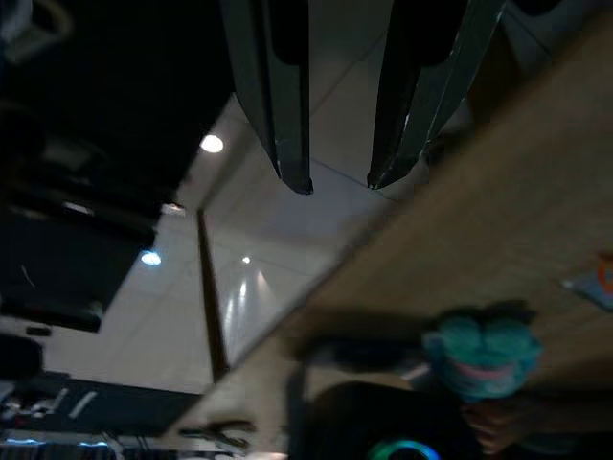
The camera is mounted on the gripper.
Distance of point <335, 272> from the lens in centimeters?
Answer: 27
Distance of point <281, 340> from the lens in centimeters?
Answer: 35
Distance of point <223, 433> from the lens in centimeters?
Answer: 67
